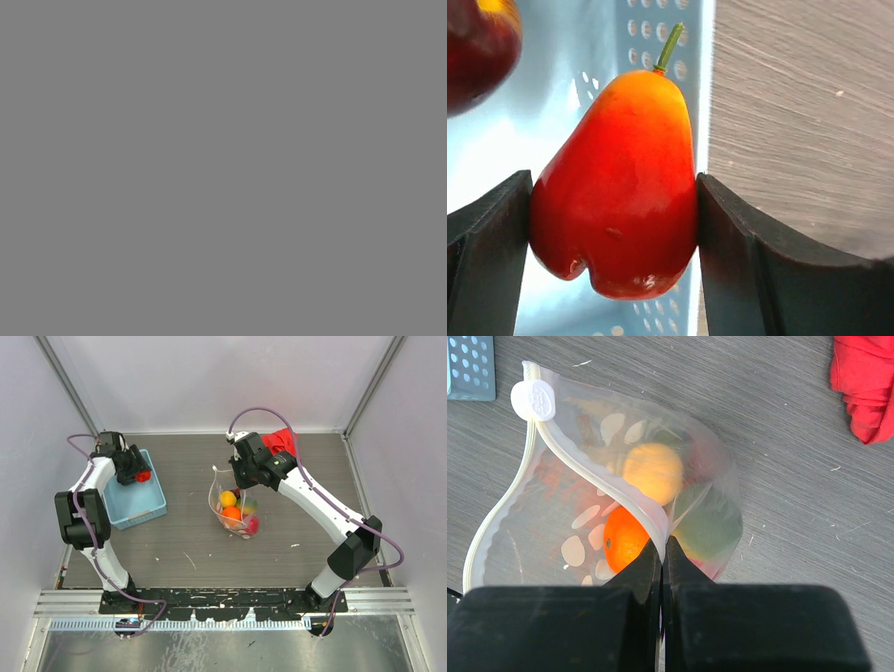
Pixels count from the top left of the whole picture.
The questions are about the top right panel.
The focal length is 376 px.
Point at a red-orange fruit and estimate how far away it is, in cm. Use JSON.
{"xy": [619, 184], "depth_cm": 11.6}
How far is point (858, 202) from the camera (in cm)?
36.2
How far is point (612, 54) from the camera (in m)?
0.220
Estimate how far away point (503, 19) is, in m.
0.144
